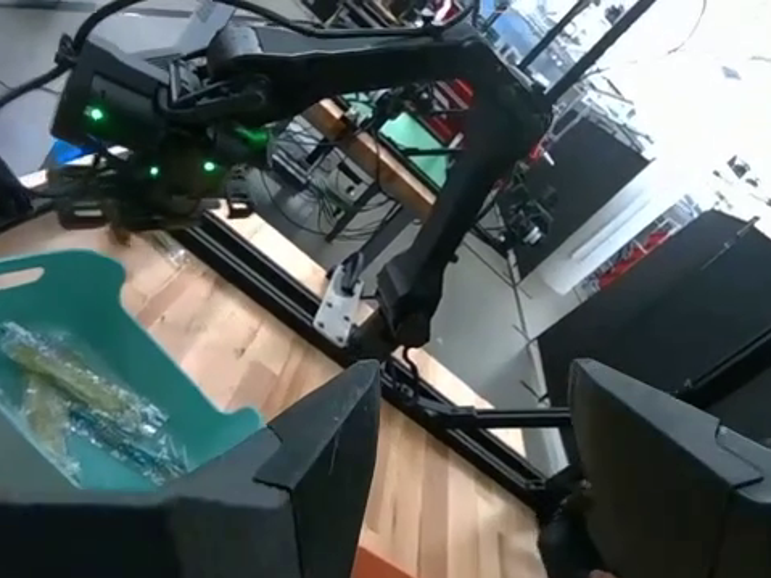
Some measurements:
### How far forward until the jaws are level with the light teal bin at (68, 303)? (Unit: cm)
28.1cm

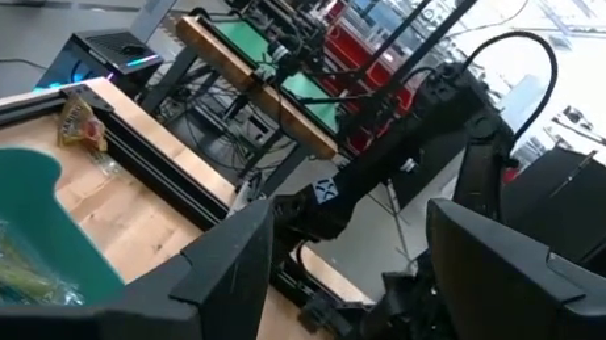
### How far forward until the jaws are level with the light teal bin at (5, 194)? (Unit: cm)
24.8cm

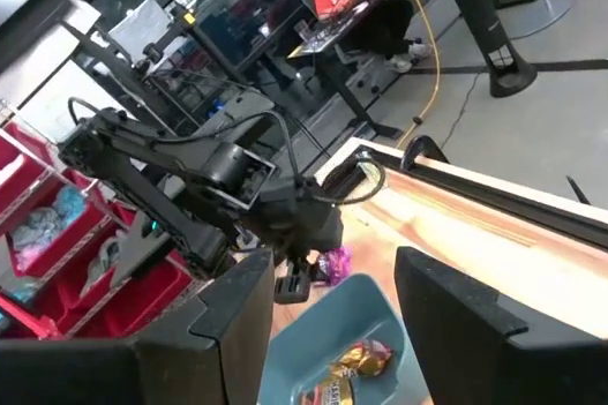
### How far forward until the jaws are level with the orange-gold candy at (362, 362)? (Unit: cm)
23.3cm

